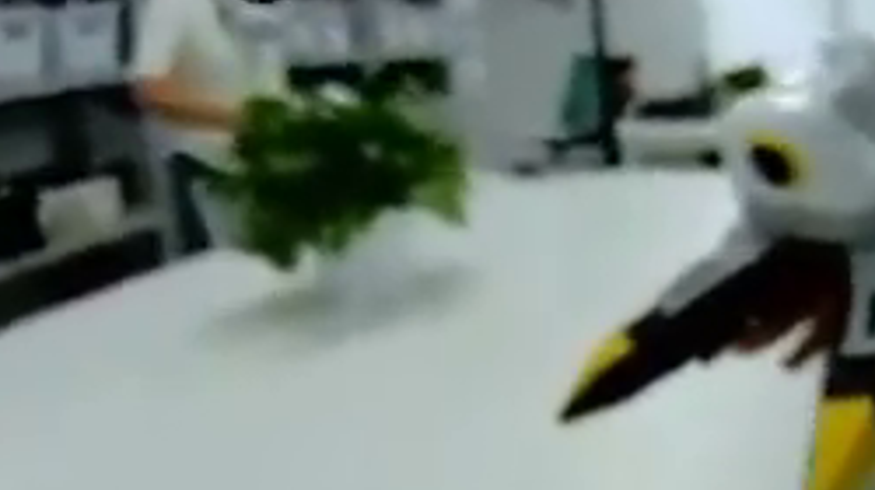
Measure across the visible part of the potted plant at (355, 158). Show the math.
Real size ~ 31.2 cm
Opposite edges: (223, 194), (450, 134)
Size in pixels = sqrt((450 - 223)**2 + (194 - 134)**2) = 235 px
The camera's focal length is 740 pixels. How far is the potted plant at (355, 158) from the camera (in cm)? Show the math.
Distance = focal length * real size / size in pixels = 740 * 31.2 / 235 = 98.2 cm
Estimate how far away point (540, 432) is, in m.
0.621
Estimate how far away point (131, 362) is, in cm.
90.4
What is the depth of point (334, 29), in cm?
350.4
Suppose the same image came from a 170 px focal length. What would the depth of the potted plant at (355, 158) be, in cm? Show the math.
Distance = focal length * real size / size in pixels = 170 * 31.2 / 235 = 22.6 cm
